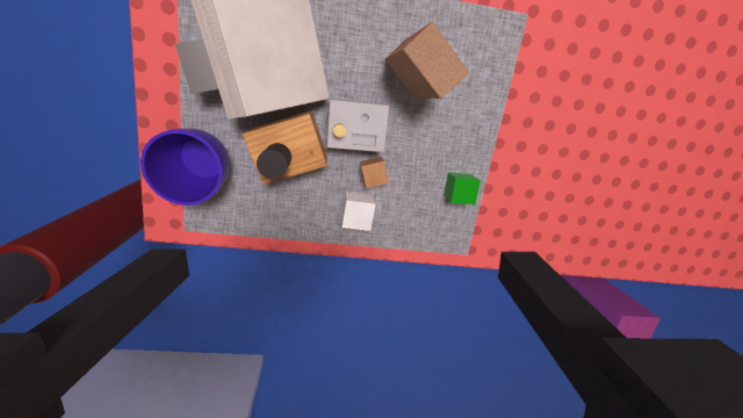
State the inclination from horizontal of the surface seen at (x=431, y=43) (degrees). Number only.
0

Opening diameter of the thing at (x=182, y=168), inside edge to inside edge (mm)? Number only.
79

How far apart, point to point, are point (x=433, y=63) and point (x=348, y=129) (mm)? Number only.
136

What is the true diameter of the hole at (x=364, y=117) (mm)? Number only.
10

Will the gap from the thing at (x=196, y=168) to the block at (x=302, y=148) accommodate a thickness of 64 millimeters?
No.

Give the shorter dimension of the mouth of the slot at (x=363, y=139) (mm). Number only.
14

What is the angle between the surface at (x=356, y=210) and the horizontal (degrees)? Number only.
0

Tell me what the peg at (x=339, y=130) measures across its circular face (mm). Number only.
14

